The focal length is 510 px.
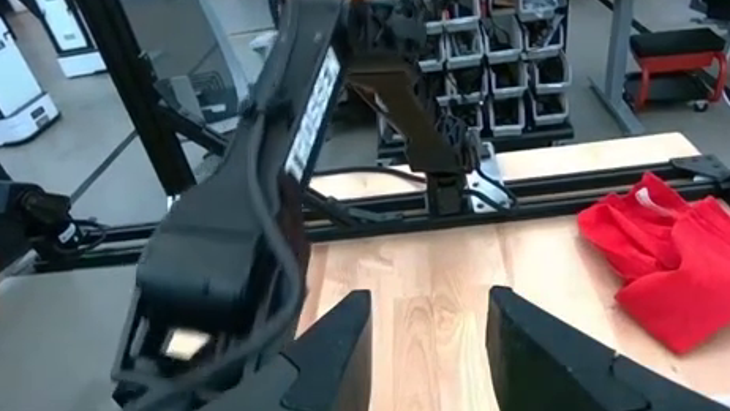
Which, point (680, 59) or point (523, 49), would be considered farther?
point (680, 59)

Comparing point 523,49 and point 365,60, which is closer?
point 365,60

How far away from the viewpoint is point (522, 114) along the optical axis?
235.4 centimetres

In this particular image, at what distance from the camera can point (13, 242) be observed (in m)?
2.48

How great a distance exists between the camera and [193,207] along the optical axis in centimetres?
26.4

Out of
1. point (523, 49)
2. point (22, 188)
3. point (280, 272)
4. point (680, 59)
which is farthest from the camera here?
point (680, 59)

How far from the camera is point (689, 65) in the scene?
7.950 ft

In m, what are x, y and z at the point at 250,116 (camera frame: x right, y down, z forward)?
(-0.067, -0.052, 0.302)

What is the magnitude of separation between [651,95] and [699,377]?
2525 millimetres

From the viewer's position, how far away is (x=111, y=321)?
198.6 centimetres

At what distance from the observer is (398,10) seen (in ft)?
1.33

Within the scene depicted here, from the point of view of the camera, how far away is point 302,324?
0.61 m

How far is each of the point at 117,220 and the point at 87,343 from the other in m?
0.92

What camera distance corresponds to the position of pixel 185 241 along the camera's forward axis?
25.0cm

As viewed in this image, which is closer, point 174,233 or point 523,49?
point 174,233

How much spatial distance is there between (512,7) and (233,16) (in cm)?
291.7

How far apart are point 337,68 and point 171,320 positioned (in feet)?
0.62

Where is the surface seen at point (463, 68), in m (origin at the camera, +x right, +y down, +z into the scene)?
(0.445, -0.614, 2.313)

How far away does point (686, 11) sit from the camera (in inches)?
143.64

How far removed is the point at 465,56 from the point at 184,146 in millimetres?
1731

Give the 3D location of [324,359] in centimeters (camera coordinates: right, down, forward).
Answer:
(-0.6, 2.2, 7.1)

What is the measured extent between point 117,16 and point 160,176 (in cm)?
20.1

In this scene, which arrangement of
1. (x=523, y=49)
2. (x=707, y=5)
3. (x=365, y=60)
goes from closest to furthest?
(x=365, y=60) < (x=523, y=49) < (x=707, y=5)
